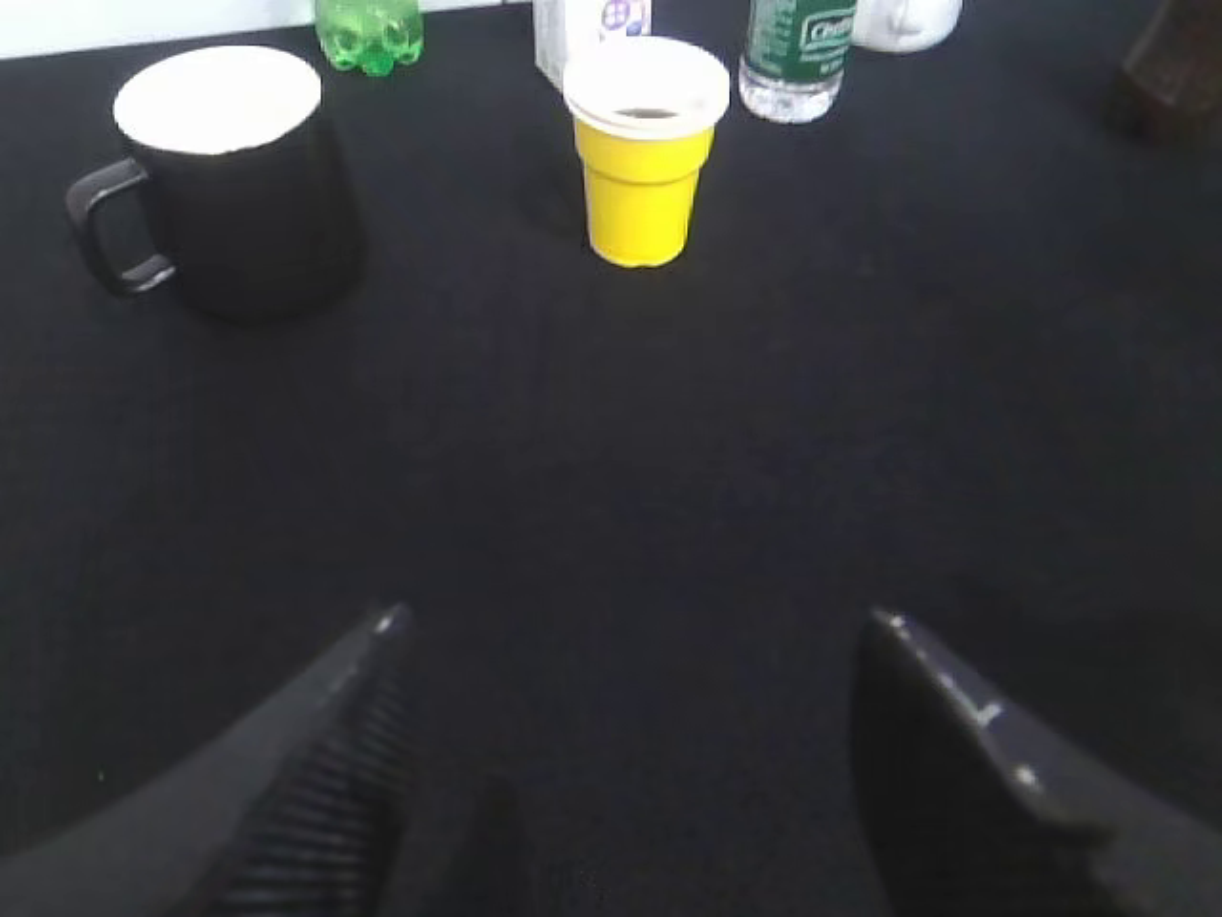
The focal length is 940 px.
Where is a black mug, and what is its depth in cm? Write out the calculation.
Location: (230, 172)
Edges: (169, 58), (247, 324)
Span in the image = √((247 − 169)² + (324 − 58)²) = 277 px
Real span ≈ 11.5 cm
Distance = focal length × real span / span in the image = 940 × 11.5 / 277 = 39.0 cm
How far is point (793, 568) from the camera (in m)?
0.338
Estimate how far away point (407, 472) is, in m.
0.364
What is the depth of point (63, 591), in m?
0.326
